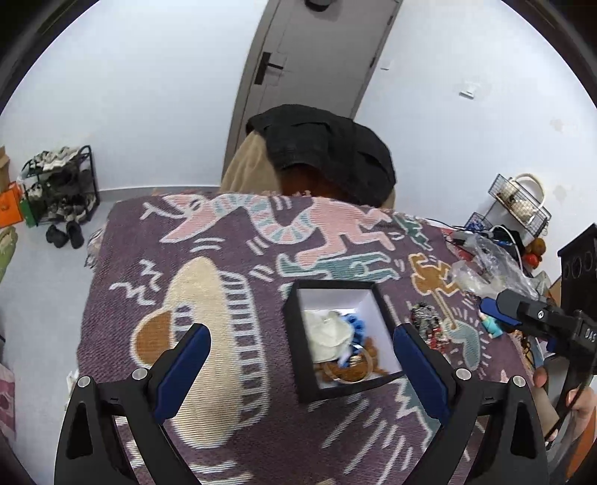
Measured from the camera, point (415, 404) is 219 mm away.
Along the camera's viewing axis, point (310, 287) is 248 mm out.
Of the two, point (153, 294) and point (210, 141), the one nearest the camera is point (153, 294).
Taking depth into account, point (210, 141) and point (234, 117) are 237 mm apart.
